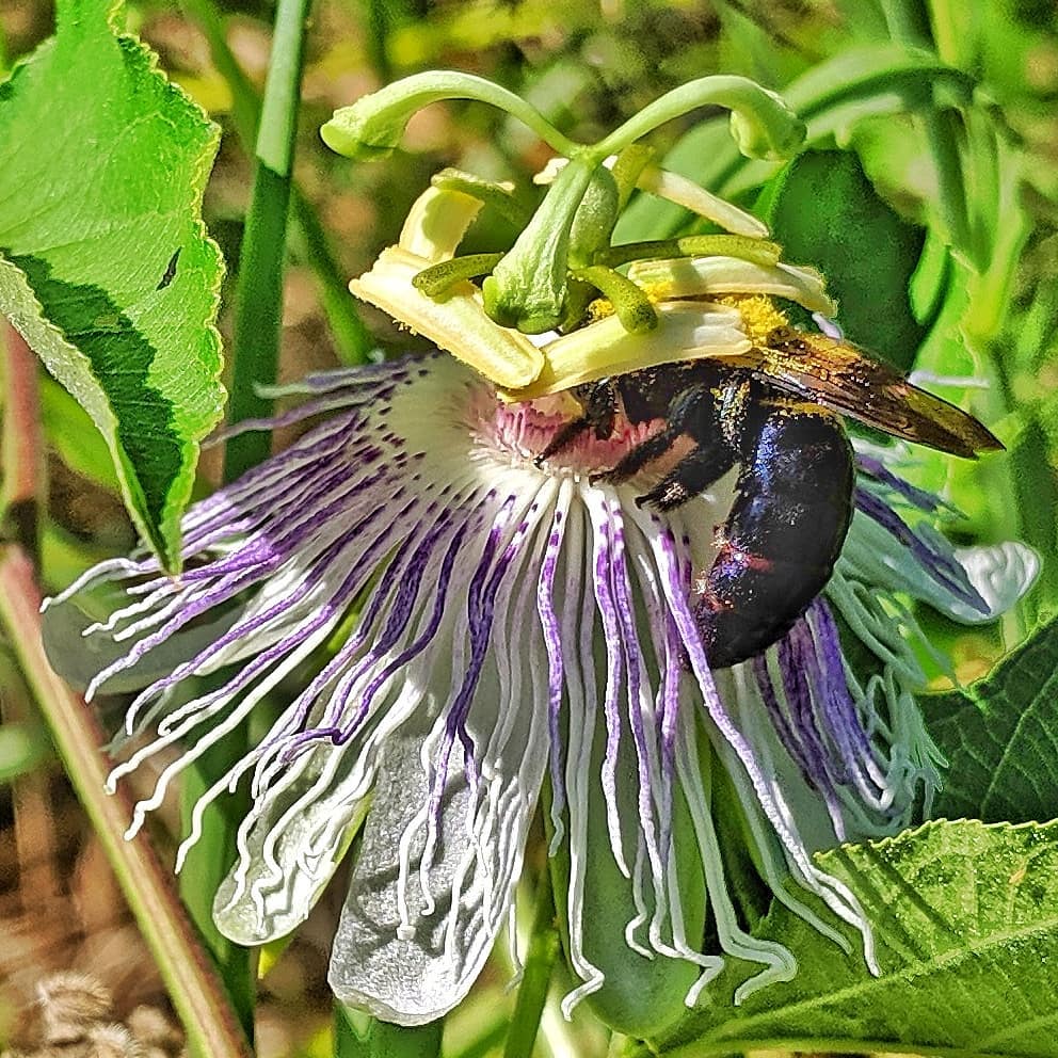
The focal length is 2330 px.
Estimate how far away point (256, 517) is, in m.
0.173
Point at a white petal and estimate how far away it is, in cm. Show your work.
Pixel: (460, 865)
Edge pixels: (377, 1015), (530, 702)
Apparent span = √((530 − 377)² + (1015 − 702)²) = 348 px
Physical span ≈ 2.4 cm
Distance from the camera = focal length × physical span ÷ apparent span = 2330 × 2.4 ÷ 348 = 16.1 cm
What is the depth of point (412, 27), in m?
0.182
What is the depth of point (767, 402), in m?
0.151
